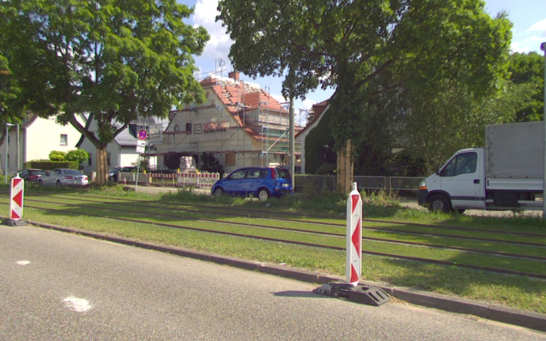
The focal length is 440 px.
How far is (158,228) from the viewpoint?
10.8m

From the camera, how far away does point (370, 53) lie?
1526 centimetres

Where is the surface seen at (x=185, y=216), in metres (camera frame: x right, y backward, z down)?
(-2.76, -13.79, 1.39)

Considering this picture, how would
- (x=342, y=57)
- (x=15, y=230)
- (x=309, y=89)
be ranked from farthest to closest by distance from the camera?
(x=309, y=89)
(x=342, y=57)
(x=15, y=230)

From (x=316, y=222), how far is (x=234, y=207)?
5.57m

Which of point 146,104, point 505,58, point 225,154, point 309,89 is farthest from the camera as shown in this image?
point 225,154

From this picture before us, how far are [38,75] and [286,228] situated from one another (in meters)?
20.6

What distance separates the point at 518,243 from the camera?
30.2 feet

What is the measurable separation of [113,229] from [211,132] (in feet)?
95.5

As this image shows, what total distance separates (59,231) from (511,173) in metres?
12.4

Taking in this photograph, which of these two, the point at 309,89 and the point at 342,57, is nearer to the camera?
the point at 342,57

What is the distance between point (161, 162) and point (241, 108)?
10.9 m

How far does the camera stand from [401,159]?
24526mm

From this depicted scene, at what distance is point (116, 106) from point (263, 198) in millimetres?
10167

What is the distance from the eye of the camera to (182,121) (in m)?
42.4

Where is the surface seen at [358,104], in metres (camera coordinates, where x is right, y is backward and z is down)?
(3.16, -16.74, -2.37)

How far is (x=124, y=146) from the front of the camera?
48.8m

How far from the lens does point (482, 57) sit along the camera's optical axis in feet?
45.8

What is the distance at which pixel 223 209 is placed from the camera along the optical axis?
638 inches

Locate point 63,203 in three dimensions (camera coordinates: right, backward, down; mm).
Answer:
(-8983, -18532, 1403)

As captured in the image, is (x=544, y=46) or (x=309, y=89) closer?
(x=544, y=46)

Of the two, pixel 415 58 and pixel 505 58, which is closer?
pixel 505 58

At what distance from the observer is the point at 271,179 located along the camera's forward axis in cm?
1878
